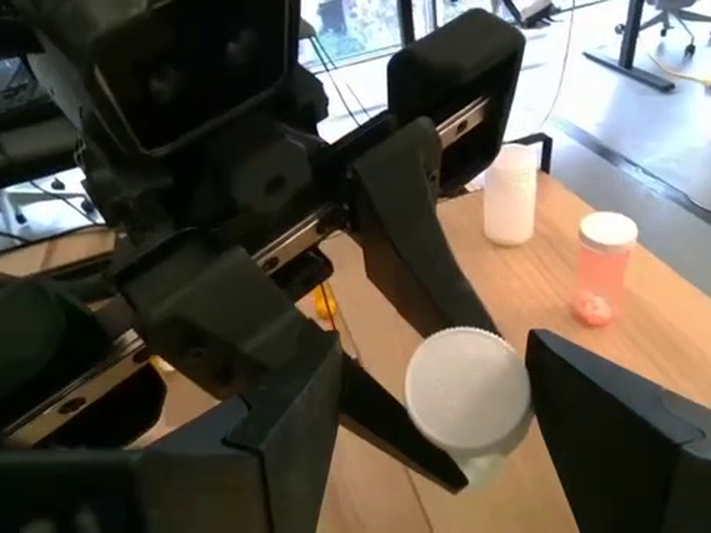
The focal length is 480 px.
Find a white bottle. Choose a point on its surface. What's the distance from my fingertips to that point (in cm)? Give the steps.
Where the fingertips would meet: at (444, 348), depth ≈ 10.9 cm
White bottle: at (511, 191), depth ≈ 30.3 cm
Forward = object depth − fingertip depth = 30.3 − 10.9 = 19.4 cm
Right of the fingertips ≈ 6.2 cm
Down from the fingertips ≈ -6.6 cm
Total distance = √(forward² + right² + down²) = √(19.4² + 6.2² + (-6.6)²) = 21.4 cm
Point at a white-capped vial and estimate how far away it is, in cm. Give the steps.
Location: (470, 393)
Edge pixels: (425, 435), (516, 352)
Apparent span = √((516 − 425)² + (435 − 352)²) = 123 px
Real span ≈ 2.6 cm
Distance = focal length × real span ÷ apparent span = 480 × 2.6 ÷ 123 = 10.1 cm
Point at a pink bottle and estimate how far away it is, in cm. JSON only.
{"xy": [602, 267], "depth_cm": 23.9}
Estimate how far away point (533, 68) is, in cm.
311.2
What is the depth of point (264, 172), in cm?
13.3
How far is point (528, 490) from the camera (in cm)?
20.6
